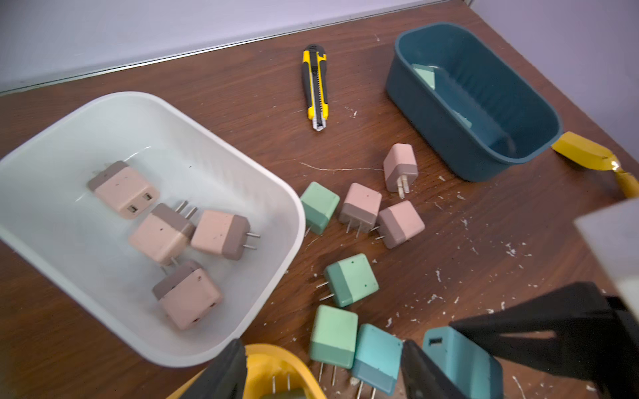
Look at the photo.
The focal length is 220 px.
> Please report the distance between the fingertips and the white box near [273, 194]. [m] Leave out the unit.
0.162
